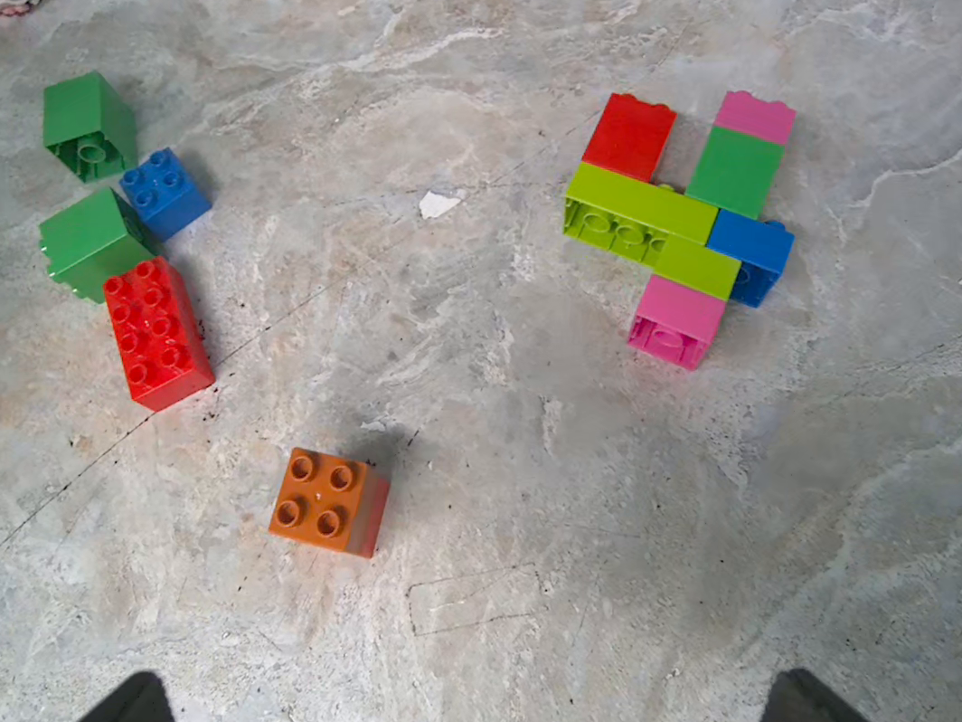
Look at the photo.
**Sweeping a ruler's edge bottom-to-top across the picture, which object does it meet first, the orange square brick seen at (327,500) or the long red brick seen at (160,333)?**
the orange square brick

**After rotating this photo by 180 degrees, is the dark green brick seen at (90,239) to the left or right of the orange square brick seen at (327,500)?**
right

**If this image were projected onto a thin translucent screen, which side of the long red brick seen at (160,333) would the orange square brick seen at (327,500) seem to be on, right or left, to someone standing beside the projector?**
right

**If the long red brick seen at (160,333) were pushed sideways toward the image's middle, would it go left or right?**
right

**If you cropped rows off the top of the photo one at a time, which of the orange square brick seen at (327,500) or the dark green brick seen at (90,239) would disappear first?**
the dark green brick

